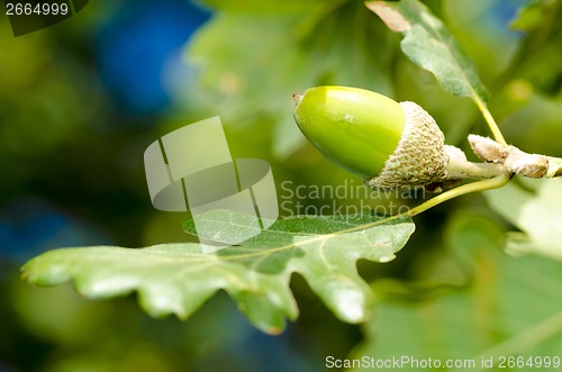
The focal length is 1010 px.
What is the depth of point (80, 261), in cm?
15.4
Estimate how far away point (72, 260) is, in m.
0.155
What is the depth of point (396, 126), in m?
0.174
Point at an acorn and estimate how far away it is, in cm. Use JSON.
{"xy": [374, 136], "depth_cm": 17.3}
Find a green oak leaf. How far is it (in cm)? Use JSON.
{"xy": [238, 268], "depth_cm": 15.9}
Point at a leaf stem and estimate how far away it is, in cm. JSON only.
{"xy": [459, 193], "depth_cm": 17.6}
